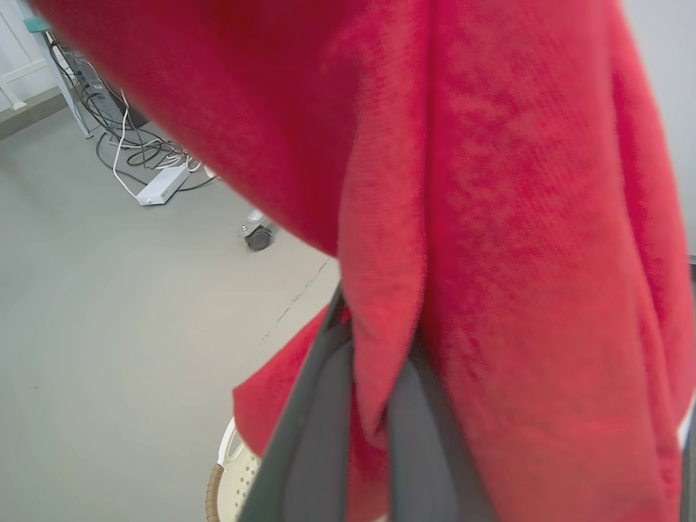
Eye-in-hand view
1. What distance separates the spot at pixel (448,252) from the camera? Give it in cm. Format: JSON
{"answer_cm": 7}
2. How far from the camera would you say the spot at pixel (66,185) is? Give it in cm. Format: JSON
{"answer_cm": 138}
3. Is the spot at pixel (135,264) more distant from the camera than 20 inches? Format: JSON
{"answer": true}
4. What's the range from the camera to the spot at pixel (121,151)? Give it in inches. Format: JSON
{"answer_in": 59}
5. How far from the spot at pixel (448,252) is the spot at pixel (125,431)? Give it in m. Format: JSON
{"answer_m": 0.75}
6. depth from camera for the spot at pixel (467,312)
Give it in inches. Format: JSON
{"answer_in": 3}
